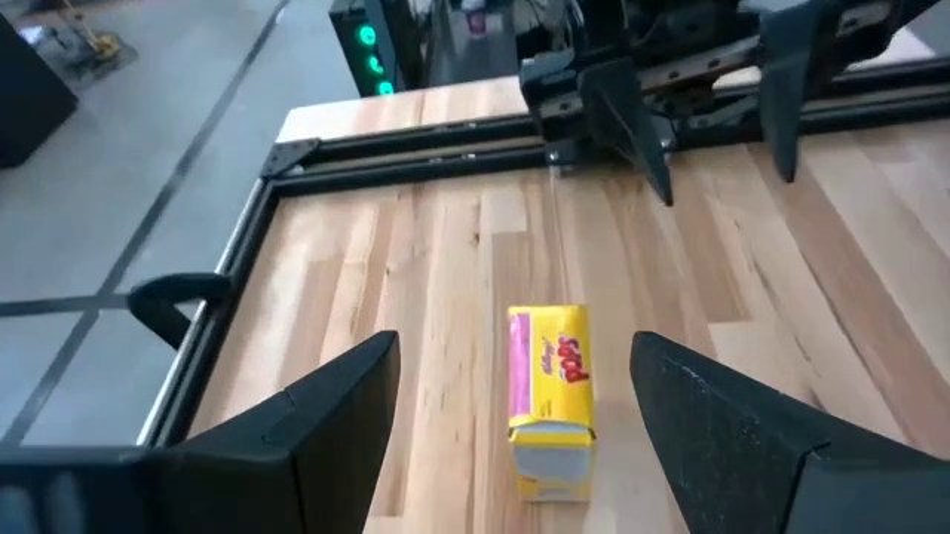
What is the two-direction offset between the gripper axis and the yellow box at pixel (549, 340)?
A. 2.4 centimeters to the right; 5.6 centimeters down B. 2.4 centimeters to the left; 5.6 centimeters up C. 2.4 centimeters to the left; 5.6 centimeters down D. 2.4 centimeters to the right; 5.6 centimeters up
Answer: A
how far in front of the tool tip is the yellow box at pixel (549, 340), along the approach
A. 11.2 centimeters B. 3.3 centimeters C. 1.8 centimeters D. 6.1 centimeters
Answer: A
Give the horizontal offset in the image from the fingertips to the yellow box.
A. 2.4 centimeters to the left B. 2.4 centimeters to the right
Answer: B
